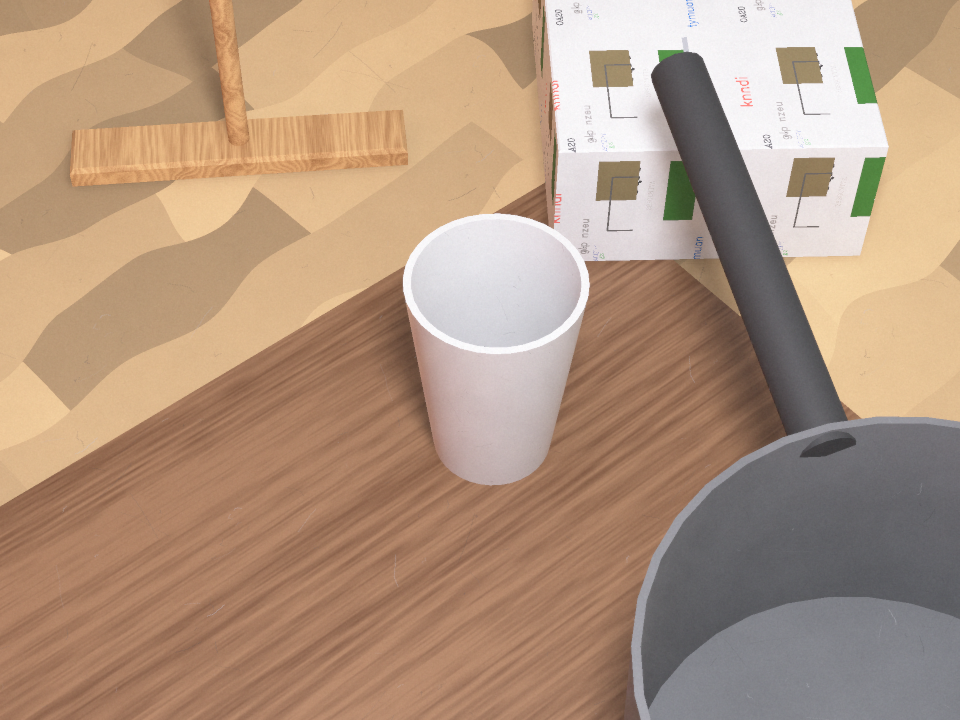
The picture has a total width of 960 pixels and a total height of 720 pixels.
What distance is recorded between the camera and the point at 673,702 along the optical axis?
0.671 metres

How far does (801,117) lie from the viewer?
77.5 centimetres

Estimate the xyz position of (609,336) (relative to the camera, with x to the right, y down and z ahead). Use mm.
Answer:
(58, -10, 789)

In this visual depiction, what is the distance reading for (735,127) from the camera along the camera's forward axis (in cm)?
77.0

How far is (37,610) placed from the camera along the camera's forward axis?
69.8 cm

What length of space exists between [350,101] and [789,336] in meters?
0.329

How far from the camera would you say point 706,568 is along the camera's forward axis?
639 mm

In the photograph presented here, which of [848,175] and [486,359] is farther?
[848,175]

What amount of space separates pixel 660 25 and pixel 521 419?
22.2 centimetres

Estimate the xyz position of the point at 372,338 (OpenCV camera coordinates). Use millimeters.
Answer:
(-48, -10, 787)

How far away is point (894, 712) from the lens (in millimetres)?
669

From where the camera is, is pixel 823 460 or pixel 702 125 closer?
pixel 823 460

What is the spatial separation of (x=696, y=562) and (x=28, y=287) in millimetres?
349

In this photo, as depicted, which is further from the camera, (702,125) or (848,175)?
(848,175)

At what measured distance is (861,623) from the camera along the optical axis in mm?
693

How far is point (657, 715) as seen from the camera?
668mm

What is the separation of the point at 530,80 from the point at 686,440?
234 millimetres
